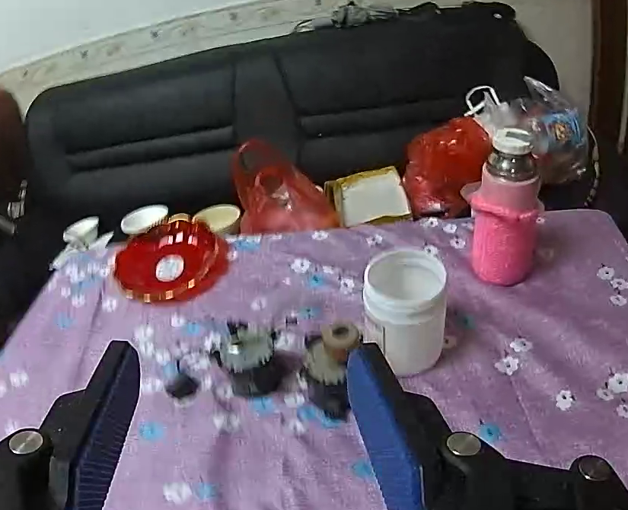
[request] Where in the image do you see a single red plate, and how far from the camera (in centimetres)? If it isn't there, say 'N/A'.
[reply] <173, 267>, 67.4 cm
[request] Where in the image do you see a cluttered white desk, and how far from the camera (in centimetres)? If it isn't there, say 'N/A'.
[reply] N/A
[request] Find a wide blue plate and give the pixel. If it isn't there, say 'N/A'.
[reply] N/A
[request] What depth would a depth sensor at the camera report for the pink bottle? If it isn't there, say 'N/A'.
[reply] 50.6 cm
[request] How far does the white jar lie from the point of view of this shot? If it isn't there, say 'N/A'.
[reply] 42.9 cm
